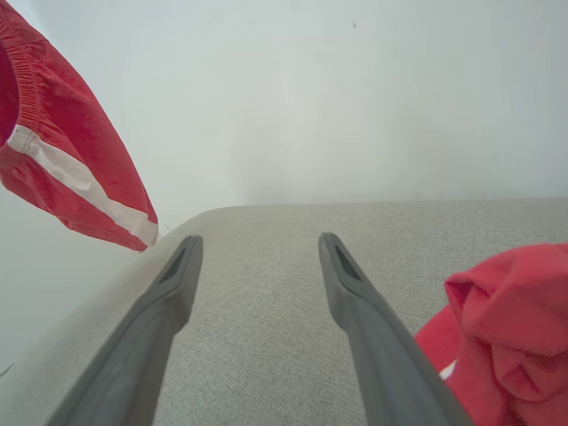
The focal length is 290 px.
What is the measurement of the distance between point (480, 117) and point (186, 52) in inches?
25.04

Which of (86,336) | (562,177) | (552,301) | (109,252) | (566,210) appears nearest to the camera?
(552,301)

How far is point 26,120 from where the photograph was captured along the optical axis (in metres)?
0.277

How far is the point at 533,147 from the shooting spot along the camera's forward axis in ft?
1.488

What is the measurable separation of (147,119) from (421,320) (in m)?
0.935

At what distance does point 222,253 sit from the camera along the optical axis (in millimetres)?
444

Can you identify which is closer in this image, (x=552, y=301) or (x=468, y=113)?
(x=552, y=301)

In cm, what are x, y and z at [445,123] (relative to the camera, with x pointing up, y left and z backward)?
(14.9, -27.0, -50.1)

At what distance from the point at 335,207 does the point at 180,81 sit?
55.9 centimetres

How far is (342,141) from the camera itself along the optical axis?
0.612 m

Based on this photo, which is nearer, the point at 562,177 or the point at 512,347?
the point at 512,347

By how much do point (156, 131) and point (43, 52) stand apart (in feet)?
2.051

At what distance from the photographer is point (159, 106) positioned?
84.3 centimetres

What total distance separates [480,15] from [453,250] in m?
0.354

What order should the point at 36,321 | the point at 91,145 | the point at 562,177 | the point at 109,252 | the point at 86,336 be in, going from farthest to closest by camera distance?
the point at 109,252
the point at 36,321
the point at 562,177
the point at 86,336
the point at 91,145

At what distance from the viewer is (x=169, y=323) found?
7.8 cm

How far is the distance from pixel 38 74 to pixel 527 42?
604mm

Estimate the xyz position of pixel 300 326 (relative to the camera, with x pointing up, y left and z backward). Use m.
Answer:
(-0.105, -0.016, -0.259)

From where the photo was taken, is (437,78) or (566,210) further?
(437,78)

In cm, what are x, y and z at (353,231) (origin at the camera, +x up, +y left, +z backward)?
(-2.4, -9.1, -38.2)

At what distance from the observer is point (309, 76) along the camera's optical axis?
0.583 metres

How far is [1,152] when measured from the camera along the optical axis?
0.889ft

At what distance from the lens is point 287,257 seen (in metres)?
0.371
